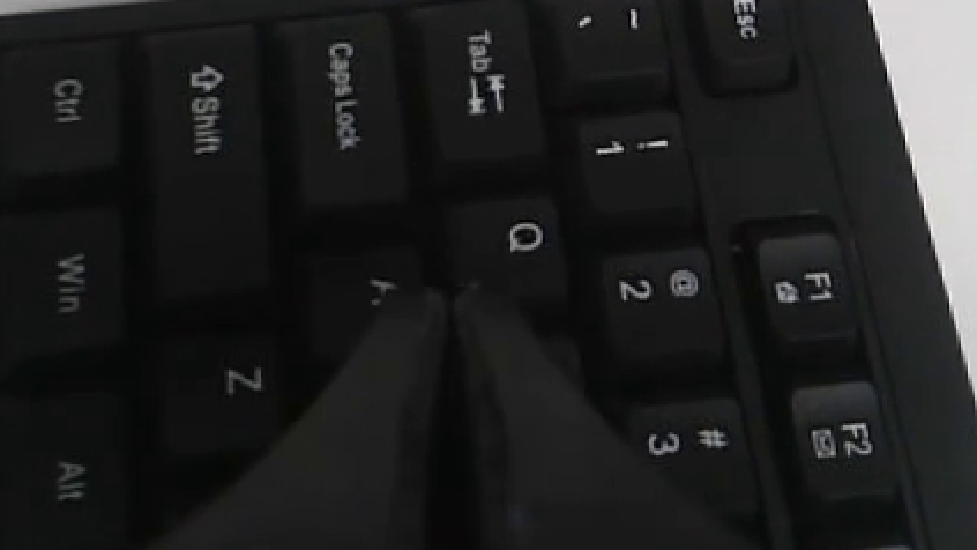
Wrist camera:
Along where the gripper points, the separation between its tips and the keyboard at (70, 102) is 0.042 m.
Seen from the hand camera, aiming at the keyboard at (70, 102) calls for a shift up.
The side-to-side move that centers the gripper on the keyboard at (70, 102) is 0.049 m to the left.
